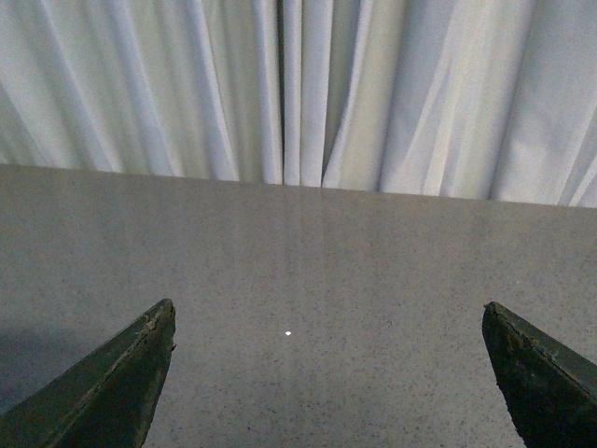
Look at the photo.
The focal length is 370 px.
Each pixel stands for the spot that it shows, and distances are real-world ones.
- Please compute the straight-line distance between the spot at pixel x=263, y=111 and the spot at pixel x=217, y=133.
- about 0.102 metres
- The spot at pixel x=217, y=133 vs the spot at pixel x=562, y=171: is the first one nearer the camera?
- no
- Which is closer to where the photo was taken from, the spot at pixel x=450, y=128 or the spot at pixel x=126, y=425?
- the spot at pixel x=126, y=425
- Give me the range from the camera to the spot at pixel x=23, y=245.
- about 0.550 metres
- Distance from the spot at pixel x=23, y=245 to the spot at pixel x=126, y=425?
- about 0.604 metres
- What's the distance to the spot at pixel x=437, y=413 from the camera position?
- about 0.316 metres
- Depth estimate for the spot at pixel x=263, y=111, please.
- about 0.619 metres
